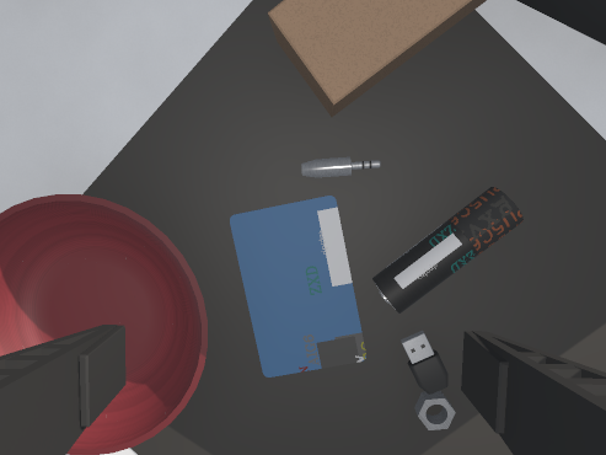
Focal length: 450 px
What depth does the camera see the USB stick @ [425, 363] at, in cm? -> 21.8 cm.
Give me the direct distance from the bowl @ [79, 287] to the card @ [299, 287]. (in cm) -> 11.2 cm.
From the camera, how far is the nut @ [439, 418], in cm? -> 22.6 cm.
camera to the box @ [391, 3] distance pls
(in cm) -> 17.0 cm.
In this image, is the battery @ [448, 249] over 38 cm away from the camera? Yes or no? -> No.
What's the depth to the bowl @ [79, 287], in cm? -> 22.6 cm.
Quick check: how far is the plug @ [334, 166] from the battery @ [448, 249], in cm? -> 6.3 cm.
